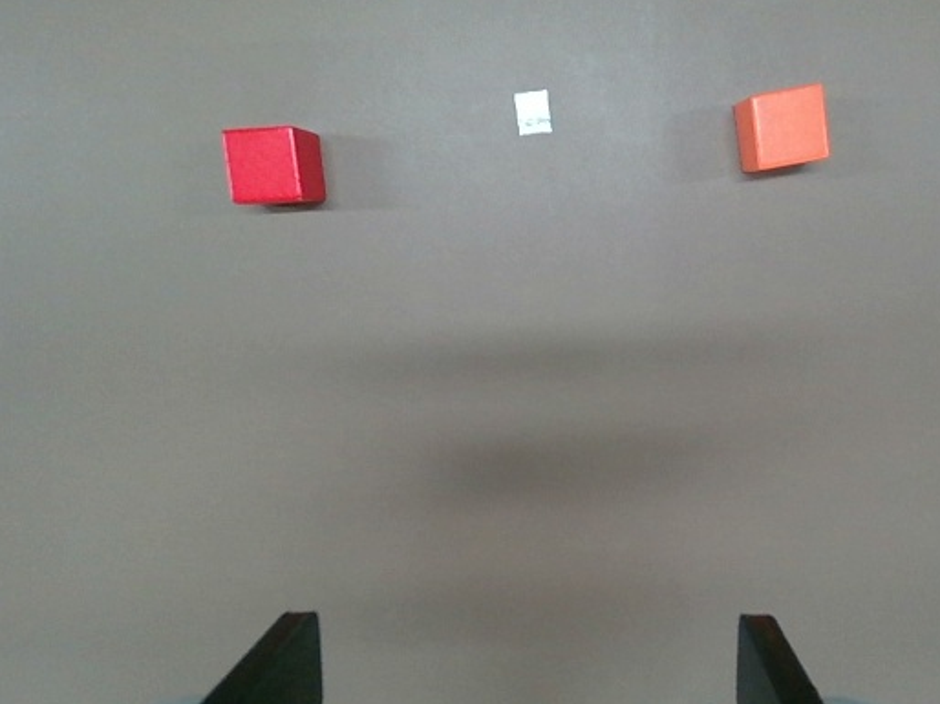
* **the small white tag seen at (531, 110) gripper-relative location (centimetres):** left by 2.3 / up by 21.4 / forward by 37.2
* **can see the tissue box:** No.
* **the orange cube range from camera (centimetres):** 47.9
* **Image vertical correction to aim the fingers at the red cube seen at (273, 169):** up
